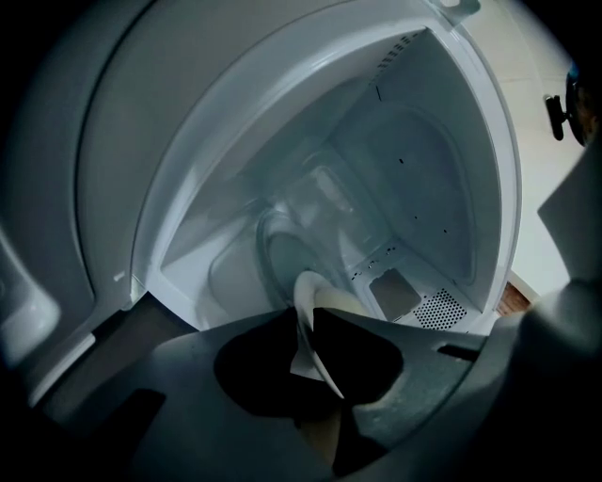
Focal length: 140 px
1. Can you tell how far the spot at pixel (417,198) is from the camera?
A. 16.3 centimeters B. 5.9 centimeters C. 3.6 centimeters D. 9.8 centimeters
A.
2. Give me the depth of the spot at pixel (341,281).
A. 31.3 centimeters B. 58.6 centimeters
A.
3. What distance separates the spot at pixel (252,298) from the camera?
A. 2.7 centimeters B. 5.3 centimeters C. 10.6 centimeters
C.
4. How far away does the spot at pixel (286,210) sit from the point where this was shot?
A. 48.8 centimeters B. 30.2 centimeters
B.
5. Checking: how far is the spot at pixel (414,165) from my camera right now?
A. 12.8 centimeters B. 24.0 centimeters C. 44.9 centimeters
A.
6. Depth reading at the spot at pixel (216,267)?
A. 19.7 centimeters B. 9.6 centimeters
B.
